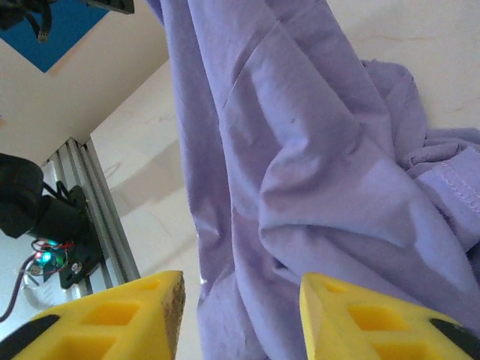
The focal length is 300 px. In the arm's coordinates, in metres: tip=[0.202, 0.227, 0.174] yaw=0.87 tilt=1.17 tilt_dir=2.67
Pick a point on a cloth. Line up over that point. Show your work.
Cloth: at (319, 172)
Where the gripper would land: (348, 348)
Offset right in the picture ≈ 0.017 m (measured parallel to the ground, though from here the point appears left of the landing spot)
Offset up in the picture ≈ 0.094 m
Picture right, in the arm's axes = (cos(yaw), sin(yaw)) = (cos(0.87), sin(0.87)) = (0.645, 0.764)
Picture up, in the arm's axes = (-sin(yaw), cos(yaw)) = (-0.764, 0.645)
Move = offset right × picture right + offset up × picture up = 0.017 × (0.645, 0.764) + 0.094 × (-0.764, 0.645) = (-0.061, 0.074) m
Target = tip + move = (0.202, 0.227) + (-0.061, 0.074) = (0.141, 0.301) m
Length of the move = √((-0.061)² + 0.074²) = 0.096 m
Lined up before moving (within 0.02 m)? 0.096 ≥ 0.02, so no
